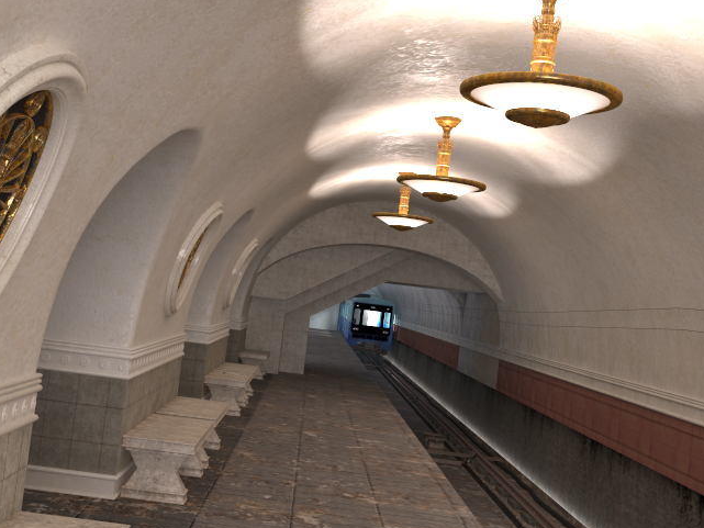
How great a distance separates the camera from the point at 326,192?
55.9ft

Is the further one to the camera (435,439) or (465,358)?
(465,358)

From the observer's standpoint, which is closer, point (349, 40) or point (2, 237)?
point (2, 237)

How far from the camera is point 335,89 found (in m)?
8.50

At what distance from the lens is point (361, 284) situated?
2302 cm

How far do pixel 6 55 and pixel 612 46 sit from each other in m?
5.28

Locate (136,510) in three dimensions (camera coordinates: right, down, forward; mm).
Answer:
(-1683, 1930, 7575)

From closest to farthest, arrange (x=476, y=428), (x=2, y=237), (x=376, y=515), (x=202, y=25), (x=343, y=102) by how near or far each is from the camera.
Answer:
(x=2, y=237) → (x=202, y=25) → (x=376, y=515) → (x=343, y=102) → (x=476, y=428)

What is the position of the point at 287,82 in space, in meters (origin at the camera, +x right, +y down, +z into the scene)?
(-0.49, -1.37, 7.32)

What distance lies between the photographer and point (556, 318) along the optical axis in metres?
16.5

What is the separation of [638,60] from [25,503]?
18.8 feet

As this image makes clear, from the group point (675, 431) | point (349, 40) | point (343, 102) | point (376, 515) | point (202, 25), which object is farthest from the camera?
point (675, 431)

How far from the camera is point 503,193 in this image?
1475 cm

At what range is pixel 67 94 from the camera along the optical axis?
372 centimetres

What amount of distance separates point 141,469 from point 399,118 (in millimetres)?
5028

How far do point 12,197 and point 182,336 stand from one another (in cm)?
721

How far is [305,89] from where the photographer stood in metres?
7.91

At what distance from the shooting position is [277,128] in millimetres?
8803

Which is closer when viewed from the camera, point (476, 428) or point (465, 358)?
point (476, 428)

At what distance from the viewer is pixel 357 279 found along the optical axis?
22.2m

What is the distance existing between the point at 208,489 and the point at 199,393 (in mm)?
5196

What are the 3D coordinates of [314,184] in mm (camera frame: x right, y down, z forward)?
(-581, -1224, 15025)

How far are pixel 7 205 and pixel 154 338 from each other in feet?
17.3
